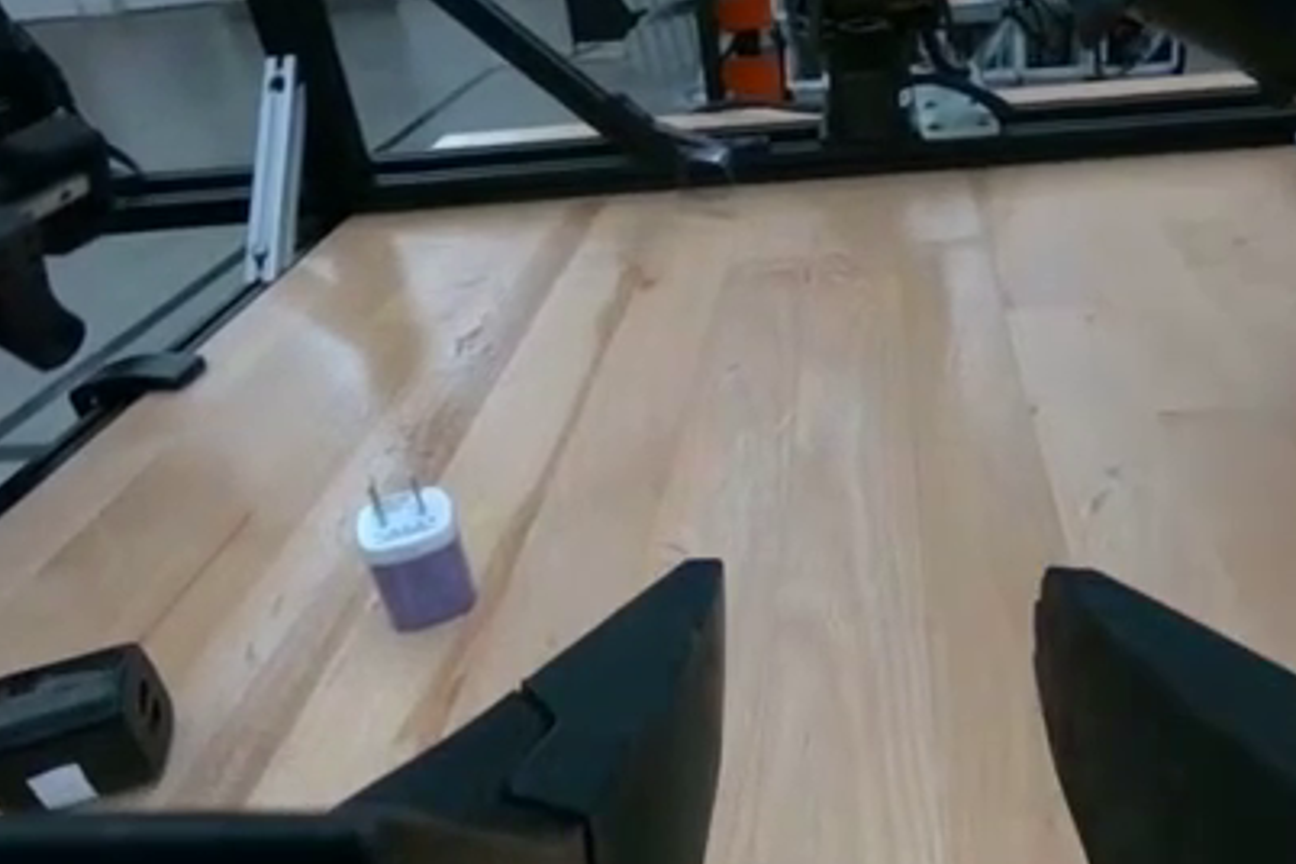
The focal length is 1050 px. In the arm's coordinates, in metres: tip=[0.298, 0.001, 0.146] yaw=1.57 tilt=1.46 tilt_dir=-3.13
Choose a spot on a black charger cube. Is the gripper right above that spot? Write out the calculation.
Black charger cube: pixel (72, 723)
Where the gripper would land: below the image
Error right in the image ≈ -0.210 m
Error up in the image ≈ 0.121 m
Image right, in the arm's axes = (cos(yaw), sin(yaw)) = (cos(1.57), sin(1.57)) = (0.001, 1.000)
Image up, in the arm's axes = (-sin(yaw), cos(yaw)) = (-1.000, 0.001)
Move = error right × image right + error up × image up = -0.210 × (0.001, 1.000) + 0.121 × (-1.000, 0.001) = (-0.121, -0.210) m
Target = tip + move = (0.298, 0.001) + (-0.121, -0.210) = (0.177, -0.209) m
Distance to move = √((-0.121)² + (-0.210)²) = 0.242 m
Lined up (within 0.02 m)? 0.242 ≥ 0.02, so no
